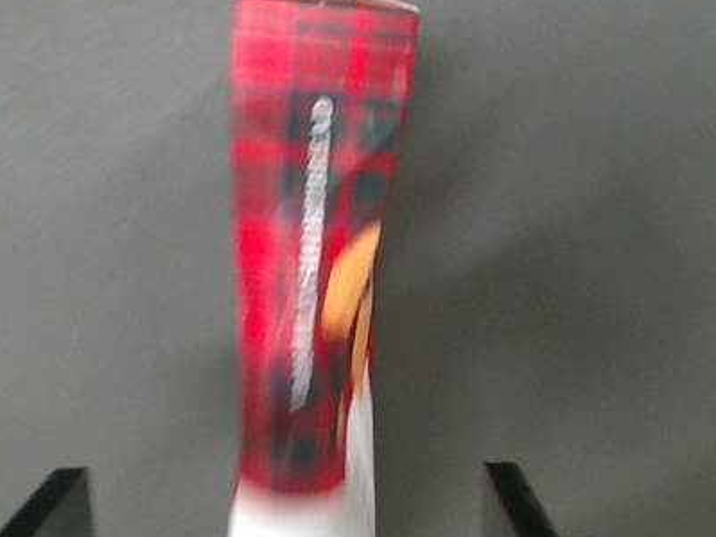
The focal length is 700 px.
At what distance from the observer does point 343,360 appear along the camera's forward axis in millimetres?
173

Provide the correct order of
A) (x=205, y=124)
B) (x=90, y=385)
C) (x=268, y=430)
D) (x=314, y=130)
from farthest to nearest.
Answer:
(x=90, y=385) → (x=205, y=124) → (x=268, y=430) → (x=314, y=130)

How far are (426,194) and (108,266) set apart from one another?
124 millimetres

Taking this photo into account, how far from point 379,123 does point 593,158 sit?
139 millimetres

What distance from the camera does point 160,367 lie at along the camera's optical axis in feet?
0.900

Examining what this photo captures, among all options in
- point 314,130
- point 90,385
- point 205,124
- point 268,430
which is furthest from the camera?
point 90,385

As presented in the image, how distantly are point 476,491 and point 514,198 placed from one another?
12.4 cm

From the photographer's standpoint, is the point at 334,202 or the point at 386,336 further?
the point at 386,336

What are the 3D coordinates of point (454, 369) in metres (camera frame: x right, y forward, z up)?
(0.039, 0.282, -0.040)

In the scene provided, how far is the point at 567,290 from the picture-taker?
27.8cm

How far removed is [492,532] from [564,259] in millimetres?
155

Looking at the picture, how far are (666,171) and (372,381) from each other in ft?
0.460

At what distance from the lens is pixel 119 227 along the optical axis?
26.0cm

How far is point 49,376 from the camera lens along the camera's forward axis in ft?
0.892

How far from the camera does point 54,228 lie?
0.847 feet

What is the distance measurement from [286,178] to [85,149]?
13.0 centimetres

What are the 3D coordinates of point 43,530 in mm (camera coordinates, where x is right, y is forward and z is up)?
(-56, 124, -47)

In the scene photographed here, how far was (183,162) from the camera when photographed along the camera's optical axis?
25.6cm

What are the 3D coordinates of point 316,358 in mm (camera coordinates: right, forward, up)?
(-10, 167, -21)

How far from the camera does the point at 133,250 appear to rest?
26.2cm

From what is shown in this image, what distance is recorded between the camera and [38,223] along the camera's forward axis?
0.257 meters

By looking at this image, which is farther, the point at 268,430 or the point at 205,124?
the point at 205,124
